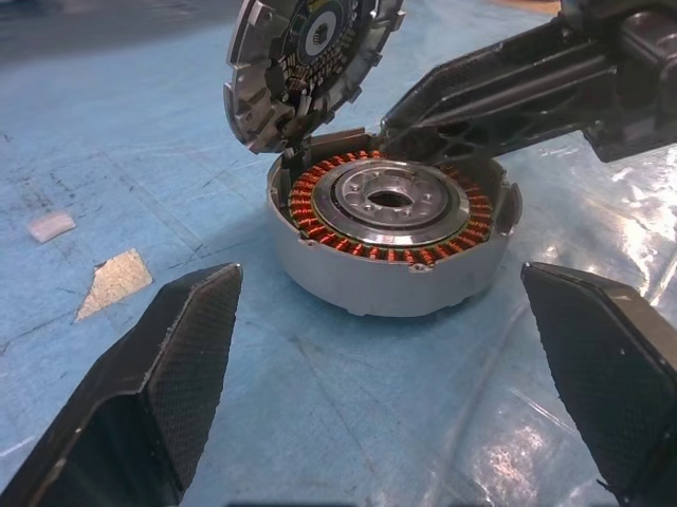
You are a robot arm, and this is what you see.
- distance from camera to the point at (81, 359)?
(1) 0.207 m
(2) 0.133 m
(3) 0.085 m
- 2
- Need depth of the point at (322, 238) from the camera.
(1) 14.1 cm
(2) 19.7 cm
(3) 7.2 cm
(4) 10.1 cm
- 1
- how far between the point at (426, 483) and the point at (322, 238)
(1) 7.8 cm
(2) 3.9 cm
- 1
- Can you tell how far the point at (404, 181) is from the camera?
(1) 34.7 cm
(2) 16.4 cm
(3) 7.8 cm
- 2
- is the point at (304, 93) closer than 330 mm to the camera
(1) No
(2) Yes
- 2
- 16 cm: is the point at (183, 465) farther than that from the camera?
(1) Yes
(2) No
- 2
